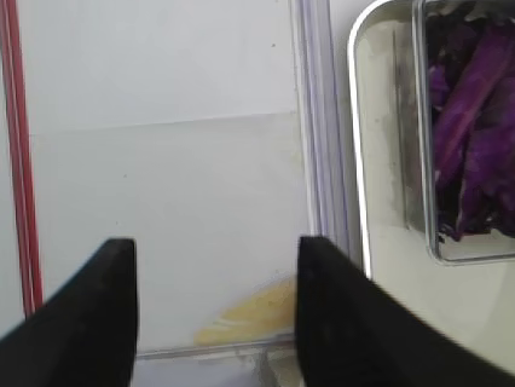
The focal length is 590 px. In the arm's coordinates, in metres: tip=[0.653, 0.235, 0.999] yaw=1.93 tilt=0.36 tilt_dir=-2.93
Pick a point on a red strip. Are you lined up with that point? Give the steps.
Red strip: at (16, 142)
Going straight down, the gripper lands at: (192, 186)
Gap right in the image ≈ -0.097 m
Gap up in the image ≈ 0.026 m
Image right, in the arm's axes = (cos(yaw), sin(yaw)) = (cos(1.93), sin(1.93)) = (-0.352, 0.936)
Image up, in the arm's axes = (-sin(yaw), cos(yaw)) = (-0.936, -0.352)
Move = gap right * image right + gap up * image up = -0.097 * (-0.352, 0.936) + 0.026 * (-0.936, -0.352) = (0.010, -0.100) m
Target = tip + move = (0.653, 0.235) + (0.010, -0.100) = (0.663, 0.135) m
Distance to move = sqrt(0.010^2 + (-0.100)^2) = 0.100 m
Lined up (within 0.02 m)? 0.100 >= 0.02, so no
